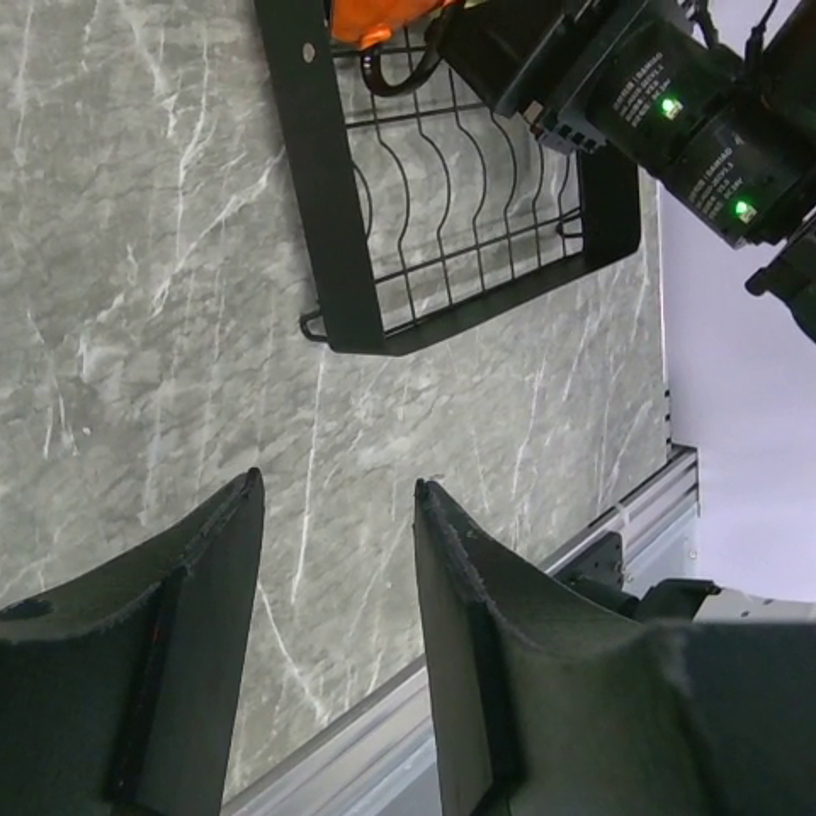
Query: How far forward is the orange mug seen at [364, 24], measured from the fingertips along where the gripper points in centimetres?
Result: That'd be 28.7 cm.
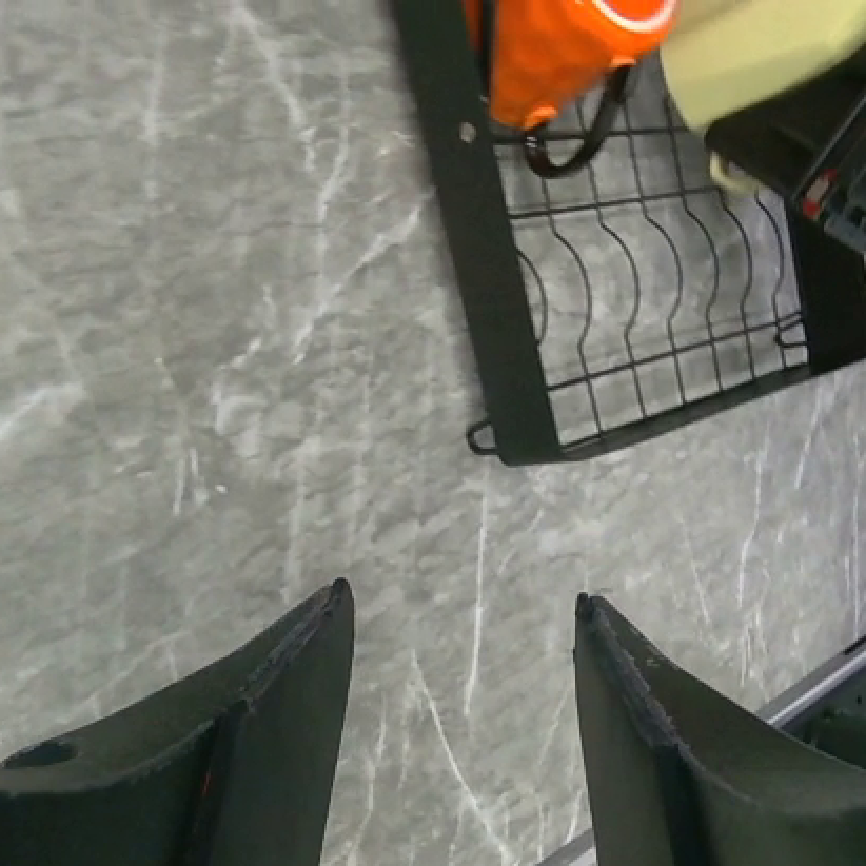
Query: How far forward is the orange mug seen at [548, 51], measured from the fingertips along where the gripper points in centimetres?
Result: That'd be 30.0 cm.
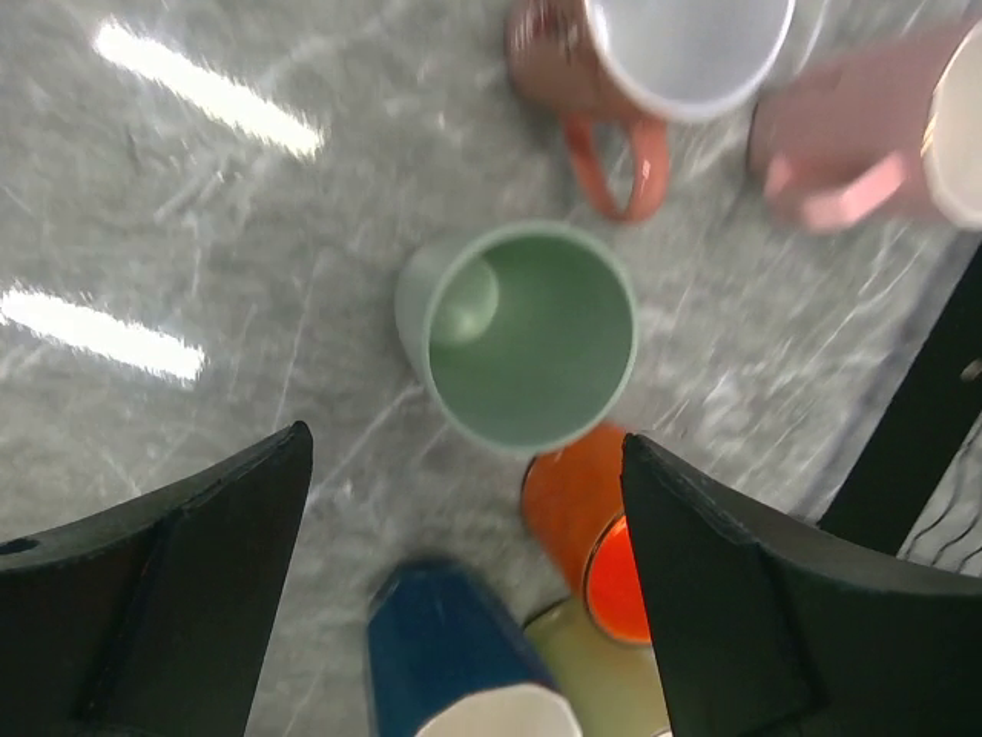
Query: How far forward is the orange cup seen at [571, 490], measured from the fingertips along where the gripper points in centimetres?
Result: That'd be 6.0 cm.
